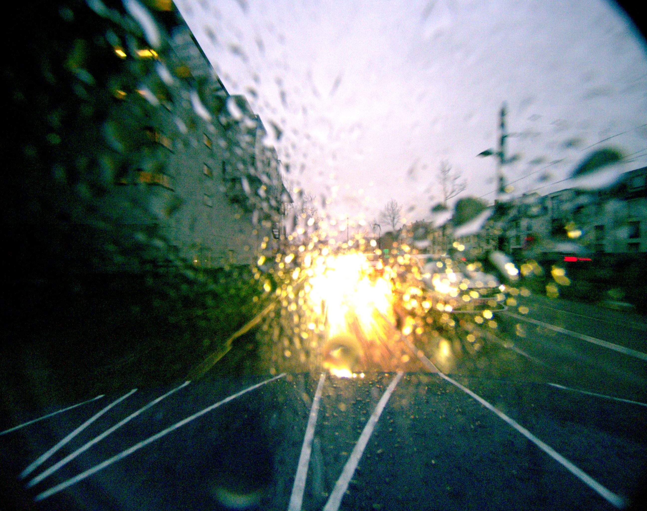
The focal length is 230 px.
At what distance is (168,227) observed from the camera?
16.8m

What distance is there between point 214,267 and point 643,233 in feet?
173

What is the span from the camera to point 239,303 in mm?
6911

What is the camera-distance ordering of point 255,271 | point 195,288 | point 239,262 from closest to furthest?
1. point 195,288
2. point 255,271
3. point 239,262

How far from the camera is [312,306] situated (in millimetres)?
7590

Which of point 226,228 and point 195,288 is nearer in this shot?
point 195,288

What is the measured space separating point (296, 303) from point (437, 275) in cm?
466

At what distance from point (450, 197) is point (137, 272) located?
22818 mm

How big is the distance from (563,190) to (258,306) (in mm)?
55606

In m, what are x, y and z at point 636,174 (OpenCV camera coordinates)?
(41.37, -11.15, 30.18)

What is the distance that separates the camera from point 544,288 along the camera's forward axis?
343 inches

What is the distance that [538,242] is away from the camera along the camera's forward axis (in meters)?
43.8

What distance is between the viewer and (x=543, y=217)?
42.8 meters

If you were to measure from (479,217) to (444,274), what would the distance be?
29.2m

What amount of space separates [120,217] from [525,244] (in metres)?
63.4

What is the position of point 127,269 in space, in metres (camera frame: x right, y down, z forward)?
(-13.68, 0.82, 15.77)

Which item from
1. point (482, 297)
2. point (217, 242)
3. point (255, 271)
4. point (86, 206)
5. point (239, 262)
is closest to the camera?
point (482, 297)

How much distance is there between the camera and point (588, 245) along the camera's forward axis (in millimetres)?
35367

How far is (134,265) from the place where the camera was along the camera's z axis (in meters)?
15.8

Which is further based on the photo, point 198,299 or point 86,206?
point 86,206

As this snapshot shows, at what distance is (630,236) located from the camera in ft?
101

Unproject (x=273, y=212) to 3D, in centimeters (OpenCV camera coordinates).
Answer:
(-897, -797, 3949)

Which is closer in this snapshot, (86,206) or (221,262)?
(86,206)
